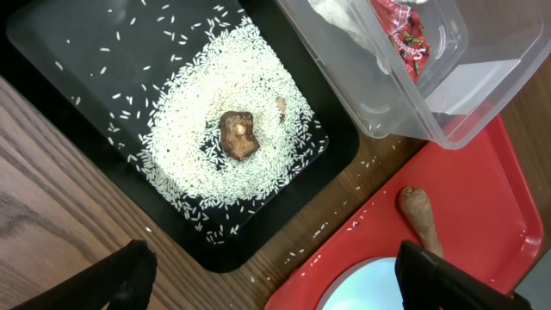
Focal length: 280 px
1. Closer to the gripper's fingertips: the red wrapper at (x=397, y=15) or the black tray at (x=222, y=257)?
The black tray
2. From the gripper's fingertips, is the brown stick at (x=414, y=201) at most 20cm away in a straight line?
No
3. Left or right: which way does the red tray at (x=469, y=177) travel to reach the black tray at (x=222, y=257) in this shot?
Left
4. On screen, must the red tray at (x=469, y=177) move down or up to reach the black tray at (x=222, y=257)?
Down
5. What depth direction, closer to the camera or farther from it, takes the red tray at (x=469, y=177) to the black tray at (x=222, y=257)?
Closer
